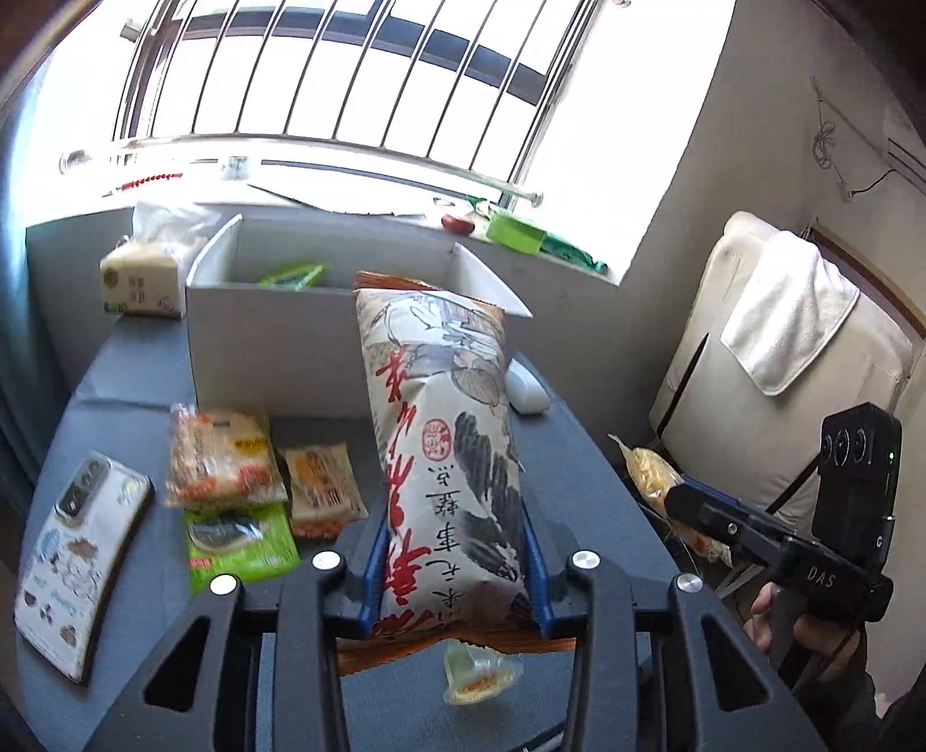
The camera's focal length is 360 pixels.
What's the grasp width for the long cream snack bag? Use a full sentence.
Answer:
The long cream snack bag is approximately 0.038 meters in width.
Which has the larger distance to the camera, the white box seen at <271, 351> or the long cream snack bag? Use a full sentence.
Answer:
When the white box seen at <271, 351> and the long cream snack bag are compared by camera distance, the farther is the white box.
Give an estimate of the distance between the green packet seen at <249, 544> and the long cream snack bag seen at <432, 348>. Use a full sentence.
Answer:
A straight line from the green packet seen at <249, 544> to the long cream snack bag seen at <432, 348> would be 0.169 meters long.
